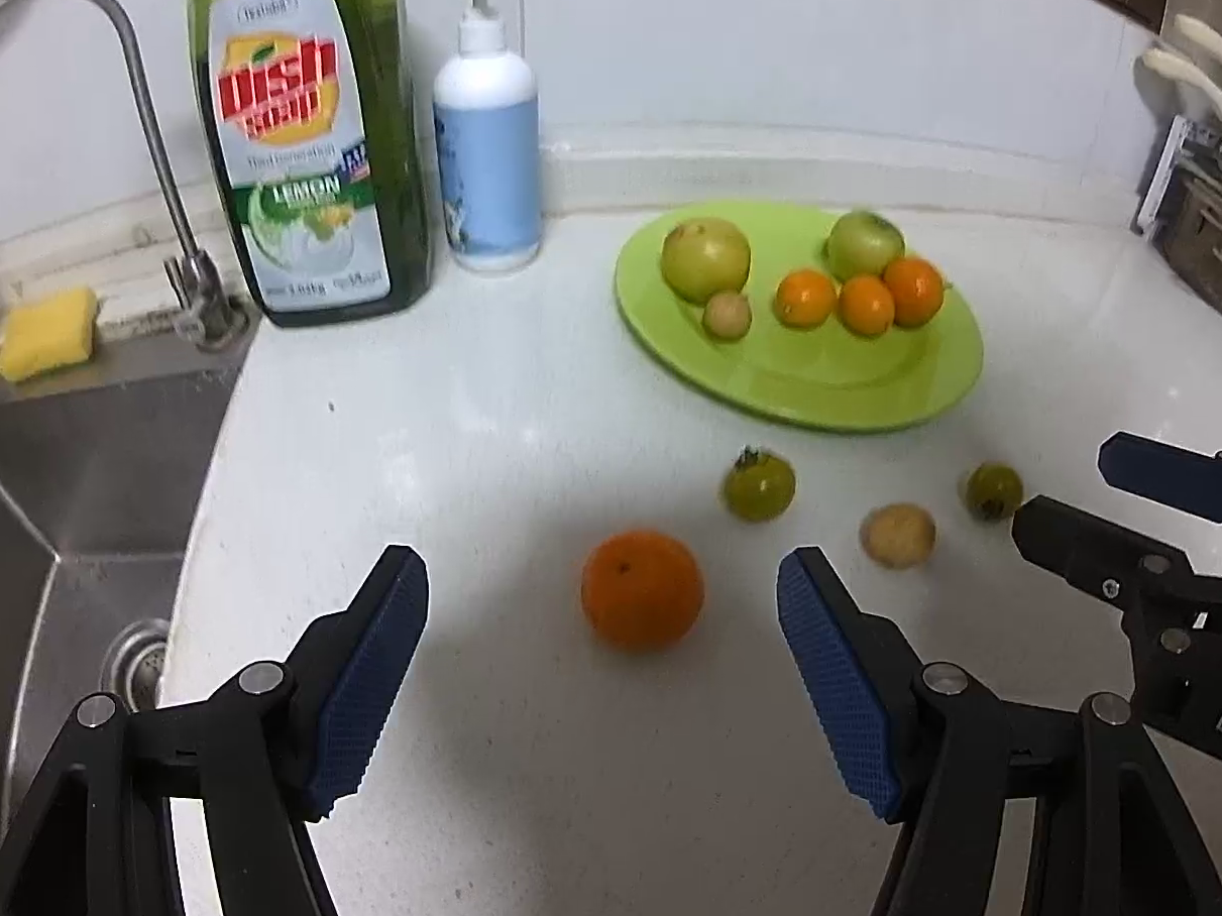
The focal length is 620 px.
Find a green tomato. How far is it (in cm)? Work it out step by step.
Pixel: (757, 484)
Edges: (742, 520), (775, 454)
Size in the image = sqrt((775 - 742)^2 + (520 - 454)^2) = 74 px
Actual size: about 2.9 cm
Depth = focal length * actual size / size in the image = 620 * 2.9 / 74 = 24.3 cm
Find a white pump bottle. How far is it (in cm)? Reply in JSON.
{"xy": [488, 154], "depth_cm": 31.7}
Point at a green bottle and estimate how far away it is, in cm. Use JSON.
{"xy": [311, 135], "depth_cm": 25.5}
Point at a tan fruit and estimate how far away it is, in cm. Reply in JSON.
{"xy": [896, 534], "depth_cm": 21.9}
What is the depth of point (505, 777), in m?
0.170
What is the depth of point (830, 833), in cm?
15.3
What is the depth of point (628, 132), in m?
0.418
